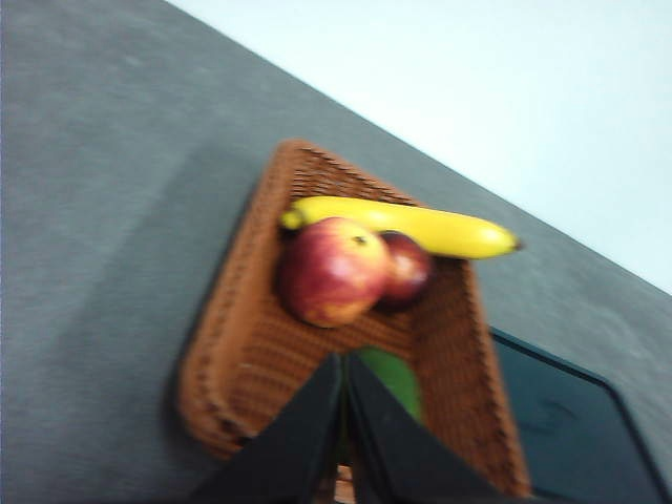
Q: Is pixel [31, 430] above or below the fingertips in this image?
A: below
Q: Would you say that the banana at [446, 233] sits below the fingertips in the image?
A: no
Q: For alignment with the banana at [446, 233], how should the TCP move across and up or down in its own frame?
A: 8.3 cm to the right / 5.1 cm down
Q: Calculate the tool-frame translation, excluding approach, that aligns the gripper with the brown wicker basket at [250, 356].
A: 5.8 cm to the left / 8.9 cm down
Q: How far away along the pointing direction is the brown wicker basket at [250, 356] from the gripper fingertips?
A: 14.4 cm
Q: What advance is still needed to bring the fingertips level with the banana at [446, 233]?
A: 26.6 cm
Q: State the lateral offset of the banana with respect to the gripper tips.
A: 8.3 cm to the right
